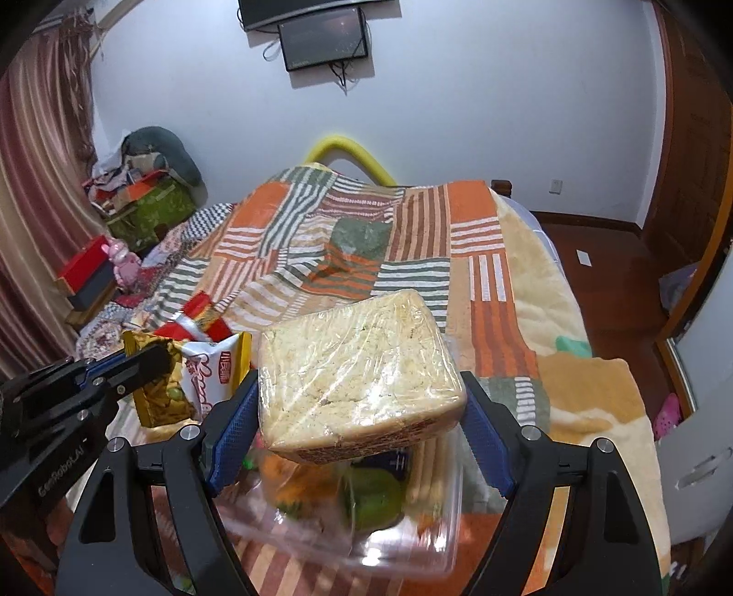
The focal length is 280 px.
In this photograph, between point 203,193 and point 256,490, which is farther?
point 203,193

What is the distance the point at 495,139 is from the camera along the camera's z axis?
1.171 m

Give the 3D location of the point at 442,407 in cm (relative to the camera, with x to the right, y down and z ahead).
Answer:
(2.8, 3.4, 8.7)

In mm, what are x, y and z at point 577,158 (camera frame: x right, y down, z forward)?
(1272, -843, 1106)

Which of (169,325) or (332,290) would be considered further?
(332,290)

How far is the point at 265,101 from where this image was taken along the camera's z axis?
1.137 meters

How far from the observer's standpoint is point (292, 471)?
13.9 centimetres

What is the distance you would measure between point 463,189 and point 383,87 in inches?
36.67

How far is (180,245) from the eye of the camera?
3.082ft

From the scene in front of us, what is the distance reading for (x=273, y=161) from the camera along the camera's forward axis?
139.1cm

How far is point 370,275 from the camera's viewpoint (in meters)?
0.491

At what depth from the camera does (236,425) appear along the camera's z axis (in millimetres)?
78

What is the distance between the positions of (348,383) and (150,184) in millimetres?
1737

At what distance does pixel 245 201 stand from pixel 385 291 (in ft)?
1.640

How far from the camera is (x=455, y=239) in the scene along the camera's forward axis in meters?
0.503

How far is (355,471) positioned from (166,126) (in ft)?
6.437

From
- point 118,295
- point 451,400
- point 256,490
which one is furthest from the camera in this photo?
point 118,295
